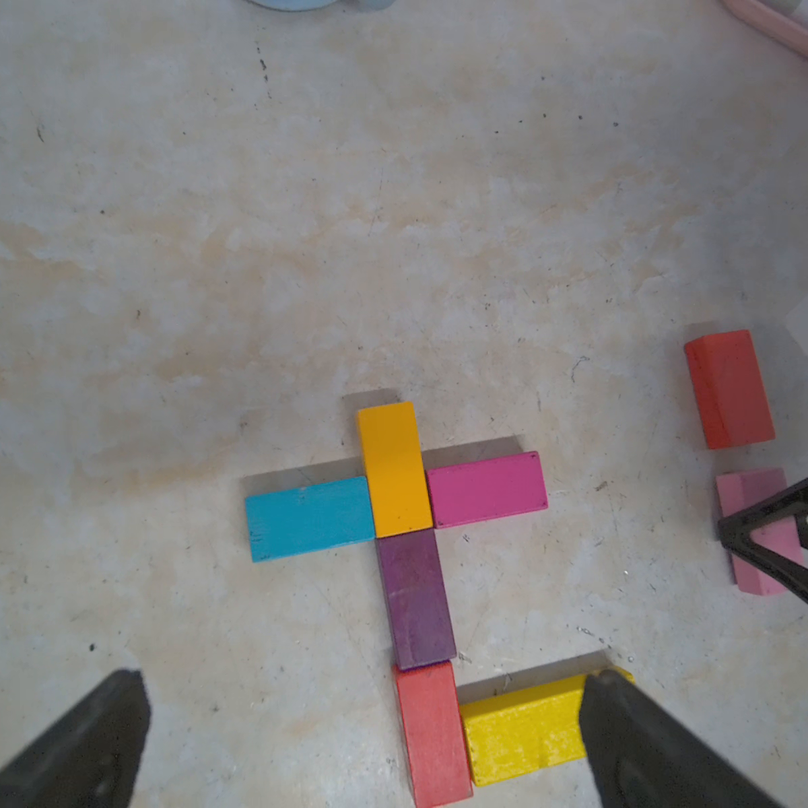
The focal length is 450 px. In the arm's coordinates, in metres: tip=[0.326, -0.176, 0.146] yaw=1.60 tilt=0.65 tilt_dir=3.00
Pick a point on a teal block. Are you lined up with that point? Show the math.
Teal block: pixel (308, 518)
Spot straight below the gripper: (313, 577)
Gap right in the image ≈ -0.004 m
Gap up in the image ≈ 0.027 m
Image right, in the arm's axes = (cos(yaw), sin(yaw)) = (cos(1.60), sin(1.60)) = (-0.029, 1.000)
Image up, in the arm's axes = (-sin(yaw), cos(yaw)) = (-1.000, -0.029)
Move = gap right × image right + gap up × image up = -0.004 × (-0.029, 1.000) + 0.027 × (-1.000, -0.029) = (-0.027, -0.005) m
Target = tip + move = (0.326, -0.176) + (-0.027, -0.005) = (0.299, -0.181) m
Length of the move = √((-0.027)² + (-0.005)²) = 0.027 m
Lined up (within 0.02 m)? 0.027 ≥ 0.02, so no
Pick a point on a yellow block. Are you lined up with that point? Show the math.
Yellow block: pixel (517, 732)
Spot straight below the gripper: (313, 577)
Gap right in the image ≈ 0.095 m
Gap up in the image ≈ -0.066 m
Image right, in the arm's axes = (cos(yaw), sin(yaw)) = (cos(1.60), sin(1.60)) = (-0.029, 1.000)
Image up, in the arm's axes = (-sin(yaw), cos(yaw)) = (-1.000, -0.029)
Move = gap right × image right + gap up × image up = 0.095 × (-0.029, 1.000) + (-0.066) × (-1.000, -0.029) = (0.063, 0.097) m
Target = tip + move = (0.326, -0.176) + (0.063, 0.097) = (0.389, -0.079) m
Length of the move = √(0.063² + 0.097²) = 0.116 m
Lined up (within 0.02 m)? 0.116 ≥ 0.02, so no
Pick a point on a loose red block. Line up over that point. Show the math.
Loose red block: pixel (730, 389)
Spot straight below the gripper: (313, 577)
Gap right in the image ≈ 0.223 m
Gap up in the image ≈ 0.091 m
Image right, in the arm's axes = (cos(yaw), sin(yaw)) = (cos(1.60), sin(1.60)) = (-0.029, 1.000)
Image up, in the arm's axes = (-sin(yaw), cos(yaw)) = (-1.000, -0.029)
Move = gap right × image right + gap up × image up = 0.223 × (-0.029, 1.000) + 0.091 × (-1.000, -0.029) = (-0.097, 0.220) m
Target = tip + move = (0.326, -0.176) + (-0.097, 0.220) = (0.229, 0.044) m
Length of the move = √((-0.097)² + 0.220²) = 0.240 m
Lined up already (within 0.02 m)? 0.240 ≥ 0.02, so no
